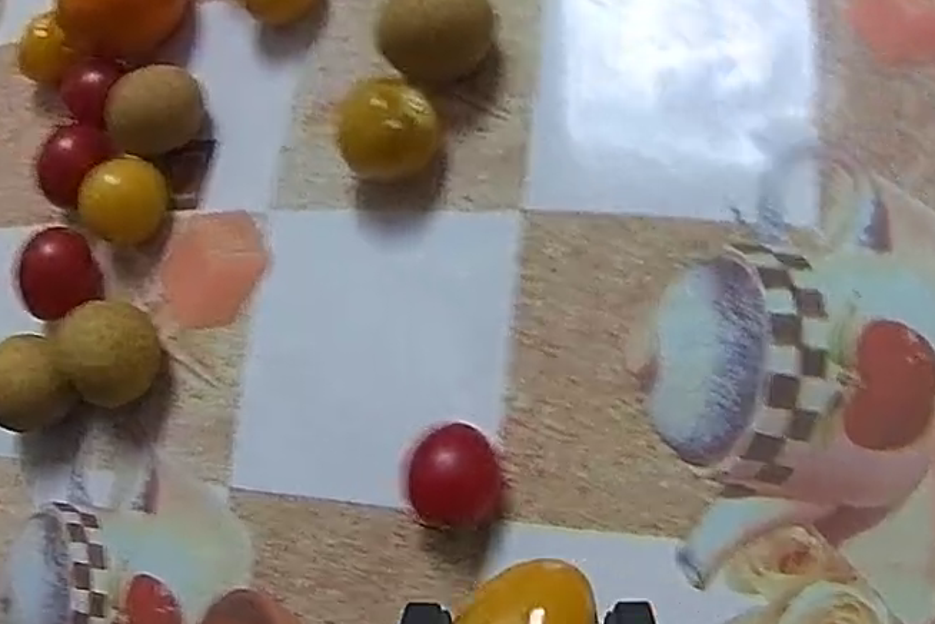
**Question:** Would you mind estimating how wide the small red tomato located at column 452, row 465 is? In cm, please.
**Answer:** Approximately 1.9 centimeters.

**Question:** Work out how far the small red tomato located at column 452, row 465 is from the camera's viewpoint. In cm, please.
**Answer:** 16.8 centimeters or so.

